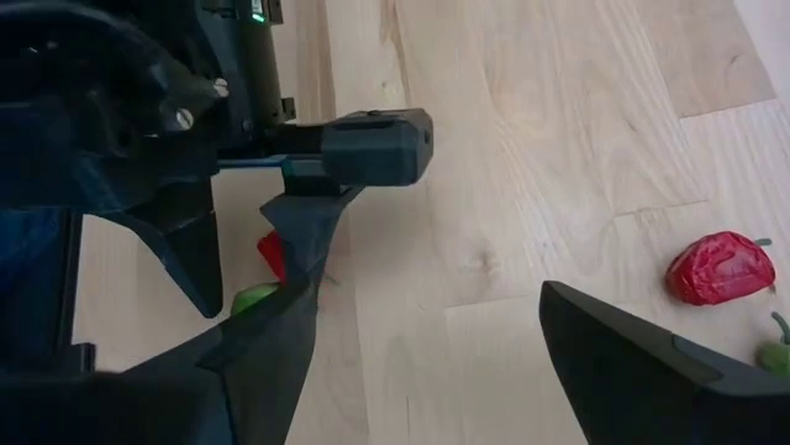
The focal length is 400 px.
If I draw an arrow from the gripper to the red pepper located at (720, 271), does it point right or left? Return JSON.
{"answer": "right"}
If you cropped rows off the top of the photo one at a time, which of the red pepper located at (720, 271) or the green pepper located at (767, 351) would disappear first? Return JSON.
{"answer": "the red pepper"}
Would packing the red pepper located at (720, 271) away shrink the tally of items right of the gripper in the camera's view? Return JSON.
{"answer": "yes"}
